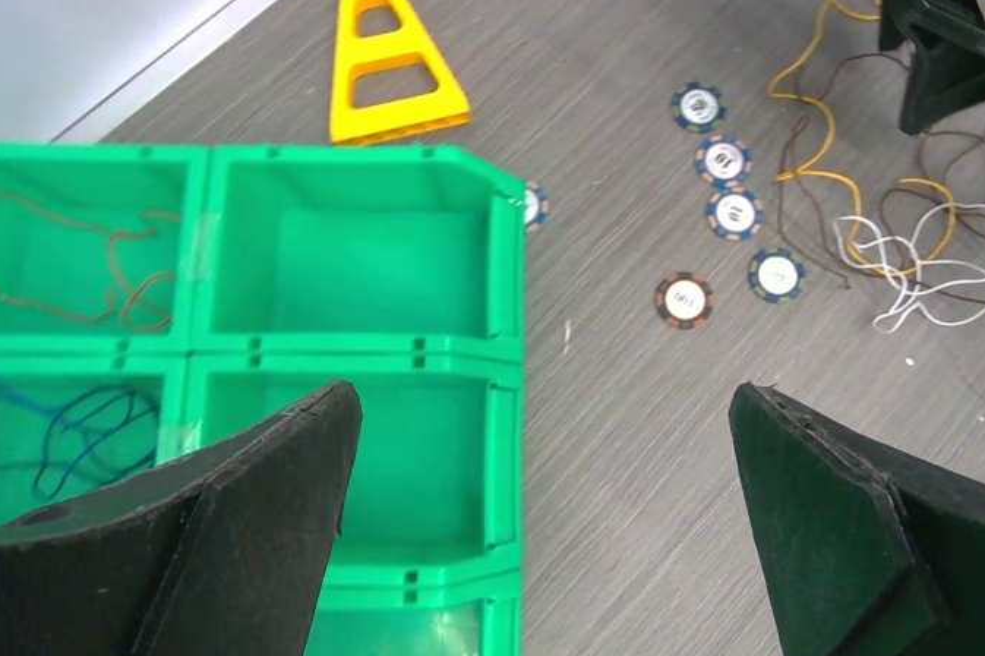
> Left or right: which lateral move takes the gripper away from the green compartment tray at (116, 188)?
right
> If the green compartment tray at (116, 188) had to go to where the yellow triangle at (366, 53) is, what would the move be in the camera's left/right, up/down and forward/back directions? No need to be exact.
right: 14 centimetres / up: 11 centimetres / forward: 5 centimetres
